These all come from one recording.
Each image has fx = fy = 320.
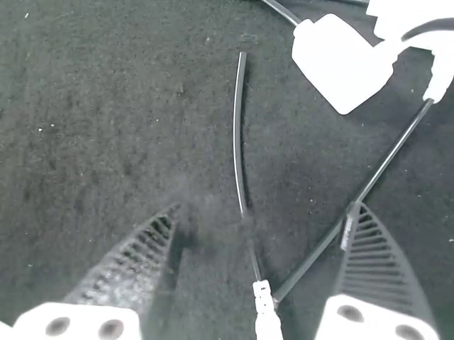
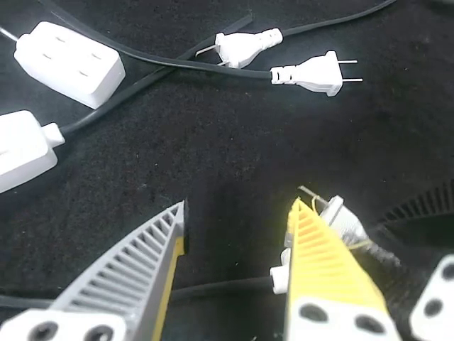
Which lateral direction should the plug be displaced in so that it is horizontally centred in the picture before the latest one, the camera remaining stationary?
Left.
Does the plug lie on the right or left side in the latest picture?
Left.
